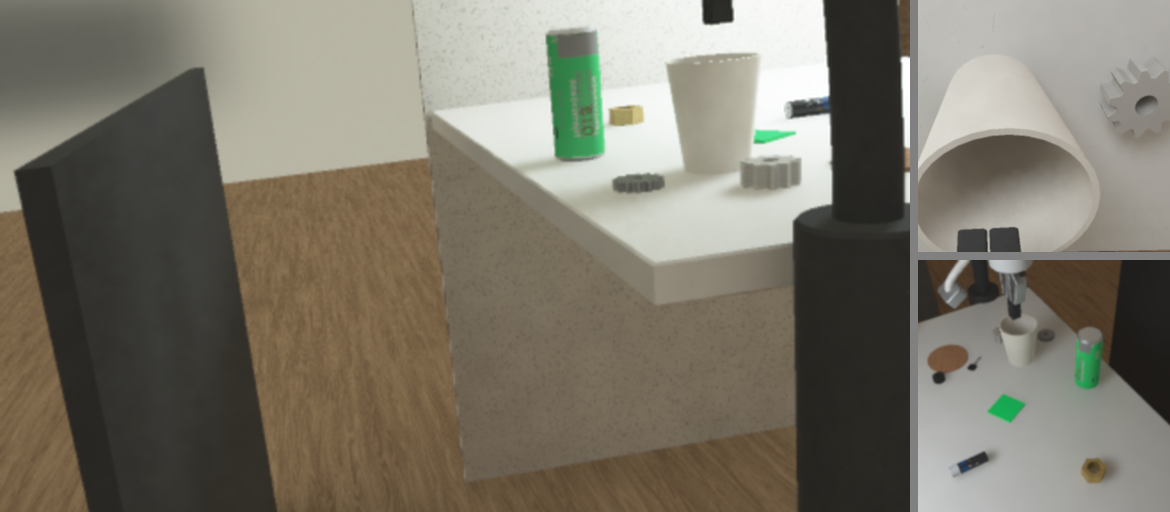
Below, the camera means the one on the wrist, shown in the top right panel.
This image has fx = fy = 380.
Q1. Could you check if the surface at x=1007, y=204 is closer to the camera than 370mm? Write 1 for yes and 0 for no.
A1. 1

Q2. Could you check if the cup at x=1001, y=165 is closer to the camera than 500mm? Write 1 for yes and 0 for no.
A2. 1

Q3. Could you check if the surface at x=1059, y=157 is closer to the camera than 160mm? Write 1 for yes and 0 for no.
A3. 0

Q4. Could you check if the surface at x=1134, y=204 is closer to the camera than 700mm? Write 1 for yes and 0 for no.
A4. 1

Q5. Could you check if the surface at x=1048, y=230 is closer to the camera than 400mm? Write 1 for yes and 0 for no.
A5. 1

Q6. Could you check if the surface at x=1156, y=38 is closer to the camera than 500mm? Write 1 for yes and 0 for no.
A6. 1

